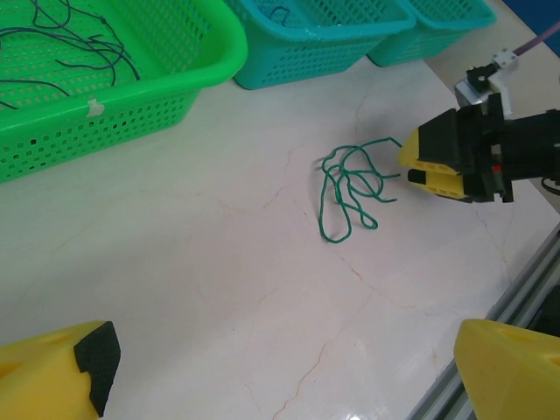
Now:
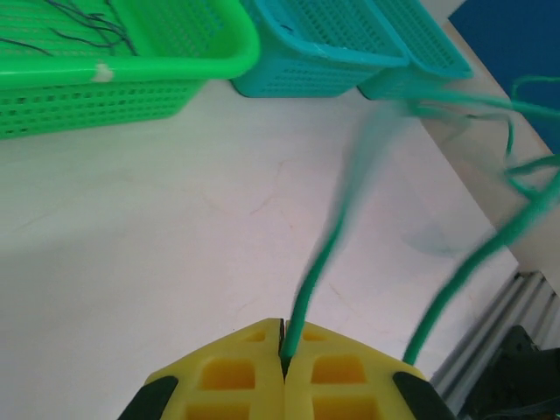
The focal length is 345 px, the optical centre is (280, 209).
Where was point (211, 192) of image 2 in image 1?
[222, 192]
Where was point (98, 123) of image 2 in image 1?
[108, 145]
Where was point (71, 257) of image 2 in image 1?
[100, 272]
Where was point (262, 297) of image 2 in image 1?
[281, 287]
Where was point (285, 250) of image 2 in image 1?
[301, 238]
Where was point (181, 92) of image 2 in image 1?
[178, 102]
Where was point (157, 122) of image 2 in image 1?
[163, 131]
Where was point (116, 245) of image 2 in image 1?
[139, 256]
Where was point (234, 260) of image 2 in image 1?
[251, 254]
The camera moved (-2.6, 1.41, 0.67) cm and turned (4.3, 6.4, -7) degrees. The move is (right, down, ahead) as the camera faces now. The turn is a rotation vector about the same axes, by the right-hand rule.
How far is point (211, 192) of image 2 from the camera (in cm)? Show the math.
Same point in image 1: (222, 192)
Lens distortion: small
Corrected for the turn = (222, 192) rotated by (-4.3, -6.4, 7) degrees = (183, 208)
Shift in x = 183 - 211 = -28 px
Pixels from centre = 183 - 280 = -97 px
Depth = (focal length * move right - pixels from centre * move ahead) / shift = (345 * (-2.6) - (-97) * 0.67) / (-28) = (-897 - (-64.99)) / (-28) = -832.01 / (-28) = 29.7 cm
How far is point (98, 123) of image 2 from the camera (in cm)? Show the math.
Same point in image 1: (108, 145)
Lens distortion: small
Corrected for the turn = (108, 145) rotated by (-4.3, -6.4, 7) degrees = (68, 144)
Shift in x = 68 - 98 = -30 px
Pixels from centre = 68 - 280 = -212 px
Depth = (focal length * move right - pixels from centre * move ahead) / shift = (345 * (-2.6) - (-212) * 0.67) / (-30) = (-897 - (-142.04)) / (-30) = -754.96 / (-30) = 25.2 cm
